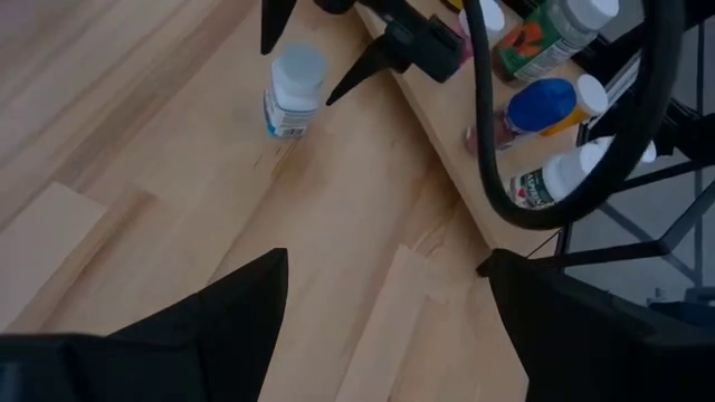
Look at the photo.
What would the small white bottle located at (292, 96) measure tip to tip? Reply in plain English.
It's about 8.6cm long.
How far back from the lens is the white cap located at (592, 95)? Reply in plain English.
I'd say 37.4cm.
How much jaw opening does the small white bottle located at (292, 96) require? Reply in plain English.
roughly 4.2cm
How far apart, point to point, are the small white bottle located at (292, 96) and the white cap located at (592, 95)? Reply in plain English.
About 31.0cm, straight-line.
